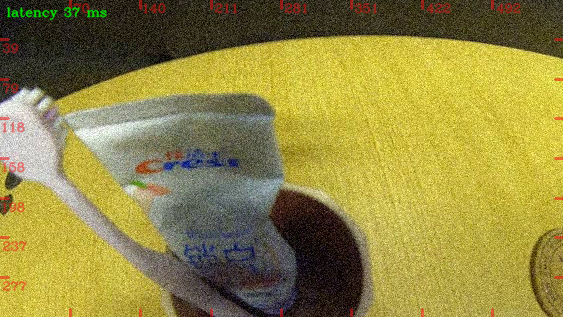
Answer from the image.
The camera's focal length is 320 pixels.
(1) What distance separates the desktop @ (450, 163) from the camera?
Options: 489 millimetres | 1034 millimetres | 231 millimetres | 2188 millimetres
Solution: 231 millimetres
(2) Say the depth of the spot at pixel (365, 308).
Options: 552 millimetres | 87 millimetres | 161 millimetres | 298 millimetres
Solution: 87 millimetres
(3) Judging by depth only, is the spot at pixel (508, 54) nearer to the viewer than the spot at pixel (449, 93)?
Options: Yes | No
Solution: No
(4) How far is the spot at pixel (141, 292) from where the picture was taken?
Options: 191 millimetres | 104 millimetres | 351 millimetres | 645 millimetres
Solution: 191 millimetres
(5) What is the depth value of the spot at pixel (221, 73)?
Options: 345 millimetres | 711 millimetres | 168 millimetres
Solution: 345 millimetres
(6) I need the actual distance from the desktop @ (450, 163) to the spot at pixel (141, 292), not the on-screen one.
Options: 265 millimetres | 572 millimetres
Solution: 265 millimetres
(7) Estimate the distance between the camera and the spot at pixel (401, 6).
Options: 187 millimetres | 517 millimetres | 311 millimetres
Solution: 311 millimetres
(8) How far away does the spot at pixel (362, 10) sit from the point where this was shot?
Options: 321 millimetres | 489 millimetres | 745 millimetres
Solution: 321 millimetres
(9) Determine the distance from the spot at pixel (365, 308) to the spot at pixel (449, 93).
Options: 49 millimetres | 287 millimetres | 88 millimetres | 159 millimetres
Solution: 287 millimetres
